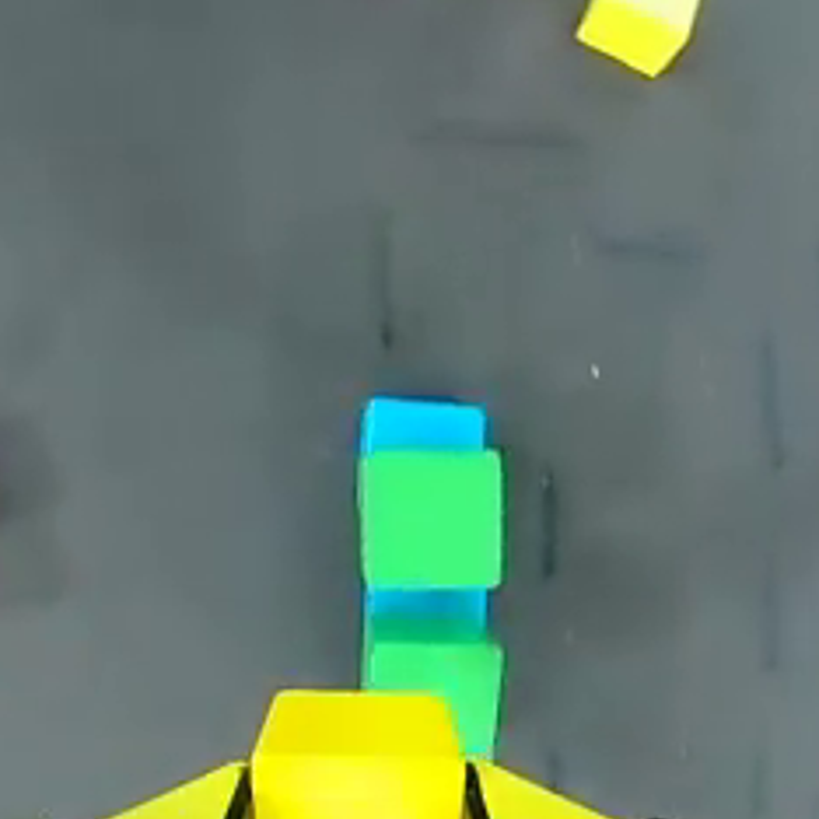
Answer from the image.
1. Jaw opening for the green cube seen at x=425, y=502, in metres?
Best guess: 0.030 metres.
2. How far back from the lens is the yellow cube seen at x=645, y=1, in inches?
7.2 inches or so.
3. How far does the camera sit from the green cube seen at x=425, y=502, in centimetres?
Estimated at 15.6 centimetres.
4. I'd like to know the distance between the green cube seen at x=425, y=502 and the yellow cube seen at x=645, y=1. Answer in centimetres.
Around 17.6 centimetres.
